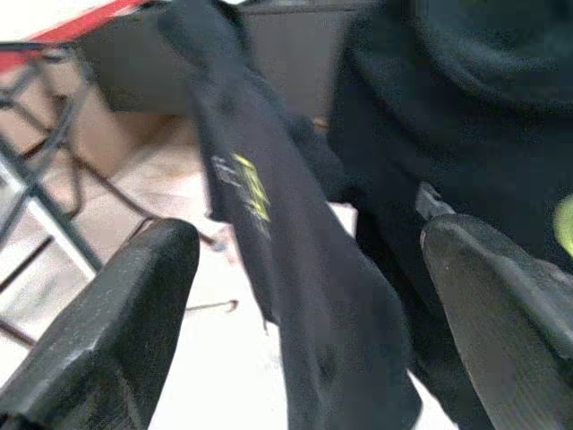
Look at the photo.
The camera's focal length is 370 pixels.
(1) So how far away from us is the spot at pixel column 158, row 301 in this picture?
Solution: 7.0 centimetres
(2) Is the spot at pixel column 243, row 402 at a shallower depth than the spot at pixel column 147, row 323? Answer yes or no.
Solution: No
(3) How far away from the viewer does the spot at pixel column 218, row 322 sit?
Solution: 91.2 centimetres
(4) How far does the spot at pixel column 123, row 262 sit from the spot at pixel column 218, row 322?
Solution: 89.5 centimetres
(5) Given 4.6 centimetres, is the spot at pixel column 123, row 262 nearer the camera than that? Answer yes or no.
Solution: No
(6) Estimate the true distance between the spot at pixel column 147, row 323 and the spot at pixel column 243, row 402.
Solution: 83.4 centimetres
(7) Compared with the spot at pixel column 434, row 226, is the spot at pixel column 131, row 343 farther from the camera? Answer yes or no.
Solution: No
